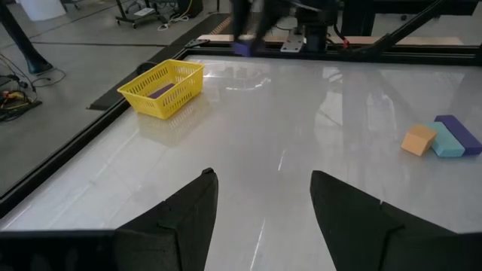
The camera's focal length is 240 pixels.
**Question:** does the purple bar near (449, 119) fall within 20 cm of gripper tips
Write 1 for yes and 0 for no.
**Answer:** 0

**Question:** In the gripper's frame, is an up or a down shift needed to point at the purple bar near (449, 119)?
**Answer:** down

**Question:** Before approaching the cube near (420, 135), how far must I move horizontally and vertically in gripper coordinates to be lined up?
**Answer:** right by 23.8 cm, down by 5.7 cm

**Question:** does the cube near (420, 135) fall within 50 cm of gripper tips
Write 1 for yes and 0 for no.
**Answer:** 1

